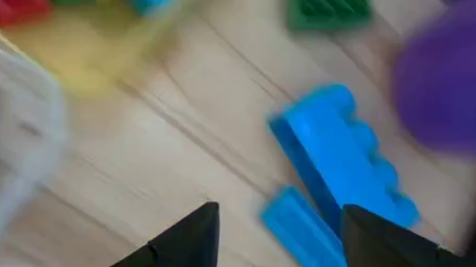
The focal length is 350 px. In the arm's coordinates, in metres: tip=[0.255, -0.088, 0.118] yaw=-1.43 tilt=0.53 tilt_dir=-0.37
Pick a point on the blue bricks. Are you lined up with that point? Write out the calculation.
Blue bricks: pixel (340, 195)
Where the gripper would land: (212, 204)
Offset right in the image ≈ 0.083 m
Offset up in the image ≈ 0.006 m
Image right, in the arm's axes = (cos(yaw), sin(yaw)) = (cos(-1.43), sin(-1.43)) = (0.140, -0.990)
Image up, in the arm's axes = (-sin(yaw), cos(yaw)) = (0.990, 0.140)
Move = offset right × image right + offset up × image up = 0.083 × (0.140, -0.990) + 0.006 × (0.990, 0.140) = (0.018, -0.081) m
New position = tip + move = (0.255, -0.088) + (0.018, -0.081) = (0.273, -0.169) m
Distance to move = √(0.018² + (-0.081)²) = 0.083 m
Lined up (within 0.02 m)? 0.083 ≥ 0.02, so no
